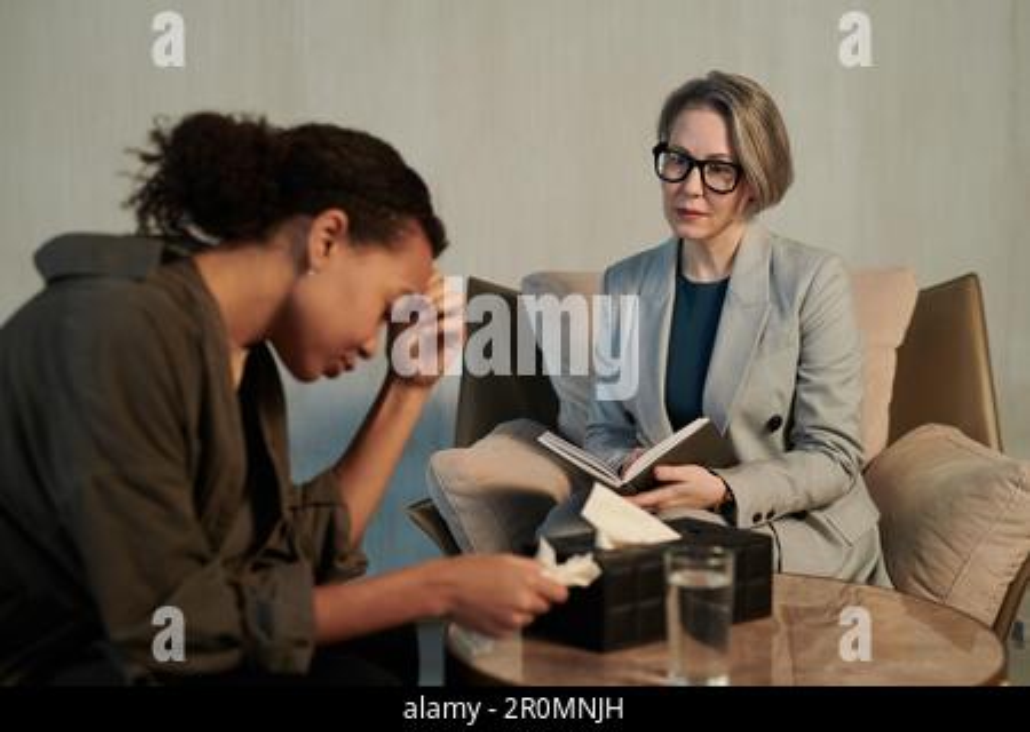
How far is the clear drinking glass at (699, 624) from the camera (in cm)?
139.5
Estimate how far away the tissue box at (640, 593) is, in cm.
151.6
